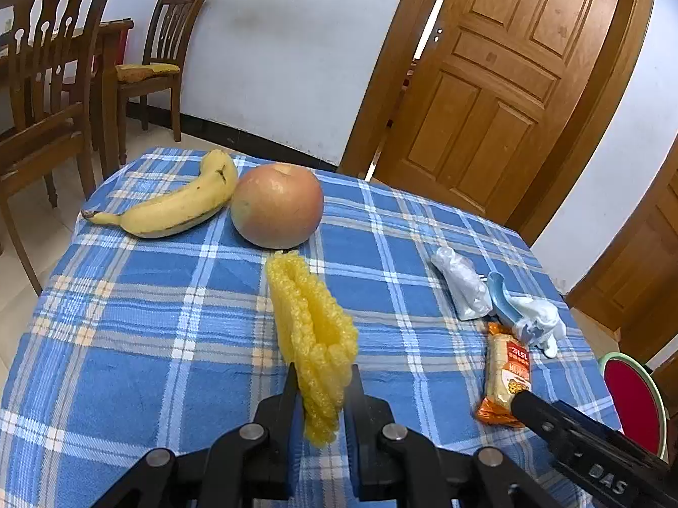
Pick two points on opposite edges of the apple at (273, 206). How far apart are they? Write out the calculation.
True span ~ 7.0 cm
Edge pixels: (229, 206), (324, 206)
Span in pixels = 324 - 229 = 95 px
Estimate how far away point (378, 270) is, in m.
0.261
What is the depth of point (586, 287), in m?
1.168
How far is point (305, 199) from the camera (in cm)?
21.1
